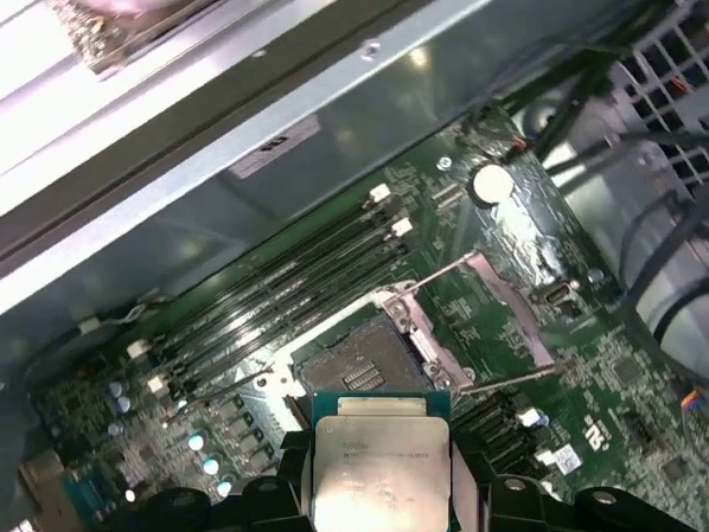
Q1. Which is closest to the camera between point (254, 311) and the cpu seen at (382, 479)?
A1. The cpu seen at (382, 479)

Q2. Which is closest to the camera between point (378, 90) and point (444, 379)?
A2. Point (378, 90)

Q3. Which is closest to the camera between point (640, 14) and point (438, 505)?
A3. Point (438, 505)

Q4. How far away from the viewer does point (678, 12) sit? A rough figure will do.
A4. Approx. 8 in

Q5. depth from camera for the socket seen at (362, 372)
A rough figure will do.
A5. Approx. 10 in

Q6. need distance the cpu seen at (382, 479) to the socket seen at (362, 372)
A rough figure will do.
A6. Approx. 4 in

Q7. How much is the distance from point (378, 90) to point (254, 311)? A rough figure will do.
A7. Approx. 6 in

